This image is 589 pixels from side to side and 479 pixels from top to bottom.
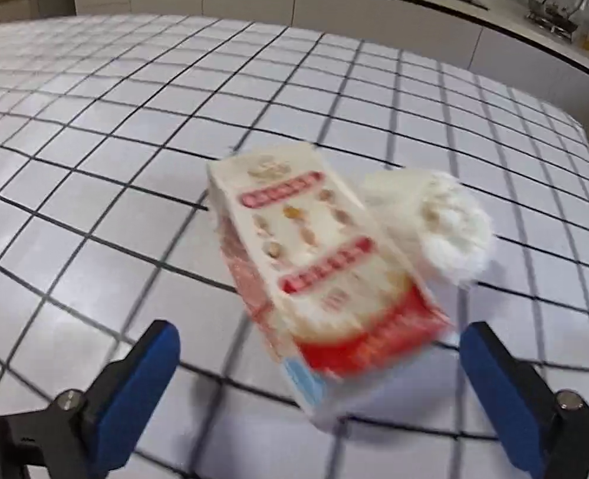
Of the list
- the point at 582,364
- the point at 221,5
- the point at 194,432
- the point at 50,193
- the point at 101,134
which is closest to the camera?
the point at 194,432

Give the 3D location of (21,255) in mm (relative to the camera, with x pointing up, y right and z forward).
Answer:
(-11, -146, 152)

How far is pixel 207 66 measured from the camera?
0.300 meters

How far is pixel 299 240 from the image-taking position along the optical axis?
4.89 inches

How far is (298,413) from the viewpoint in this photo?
124 mm

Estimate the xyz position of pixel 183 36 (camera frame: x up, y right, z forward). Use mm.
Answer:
(230, -132, 353)

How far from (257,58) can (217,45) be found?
0.058m

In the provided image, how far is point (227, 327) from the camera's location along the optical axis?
0.474 ft

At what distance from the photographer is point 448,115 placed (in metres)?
0.282

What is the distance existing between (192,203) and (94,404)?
13.4 cm

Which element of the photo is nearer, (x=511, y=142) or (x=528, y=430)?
(x=528, y=430)

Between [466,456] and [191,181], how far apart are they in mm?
194

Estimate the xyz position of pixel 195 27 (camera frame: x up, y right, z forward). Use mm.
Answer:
(257, -125, 375)

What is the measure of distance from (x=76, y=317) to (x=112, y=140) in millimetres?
132

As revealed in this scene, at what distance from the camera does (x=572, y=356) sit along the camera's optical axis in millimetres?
141

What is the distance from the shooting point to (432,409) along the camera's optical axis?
0.414 ft

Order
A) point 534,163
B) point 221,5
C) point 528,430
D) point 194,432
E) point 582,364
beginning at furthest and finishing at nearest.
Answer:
point 221,5 → point 534,163 → point 582,364 → point 194,432 → point 528,430

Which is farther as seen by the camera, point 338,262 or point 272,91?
point 272,91

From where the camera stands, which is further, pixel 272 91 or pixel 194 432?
pixel 272 91

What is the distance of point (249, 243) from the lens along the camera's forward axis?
0.122 metres

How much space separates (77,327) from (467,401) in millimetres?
169

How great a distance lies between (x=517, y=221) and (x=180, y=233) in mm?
204

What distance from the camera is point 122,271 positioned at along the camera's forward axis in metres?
0.155
